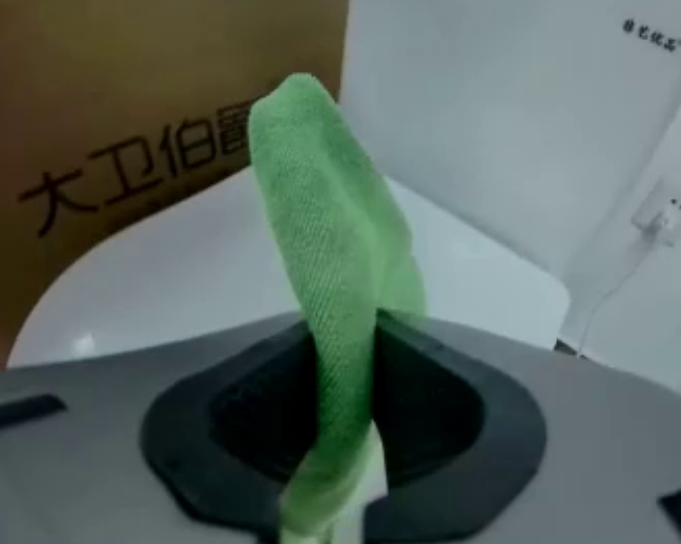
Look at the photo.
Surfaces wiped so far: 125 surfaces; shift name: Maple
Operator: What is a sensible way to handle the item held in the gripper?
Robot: Keep a firm grip on the soft fabric so it doesn't slip out while wiping.
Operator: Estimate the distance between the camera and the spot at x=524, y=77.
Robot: 20.0 cm.
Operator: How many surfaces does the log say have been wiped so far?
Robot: 125 surfaces
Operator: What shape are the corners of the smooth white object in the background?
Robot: Rounded
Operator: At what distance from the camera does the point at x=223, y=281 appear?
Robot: 27.0 cm.
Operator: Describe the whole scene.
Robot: A gripper with a grey body and black jaws holds a folded green cloth upright. Behind it is a smooth white object, with a brown cardboard box bearing large Chinese characters on the left. A pale wall or panel with small dark lettering stands on the right, where a plug and cord can also be seen.
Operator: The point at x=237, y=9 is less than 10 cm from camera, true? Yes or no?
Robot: No.
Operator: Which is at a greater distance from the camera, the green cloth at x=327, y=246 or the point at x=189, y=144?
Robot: The point at x=189, y=144.
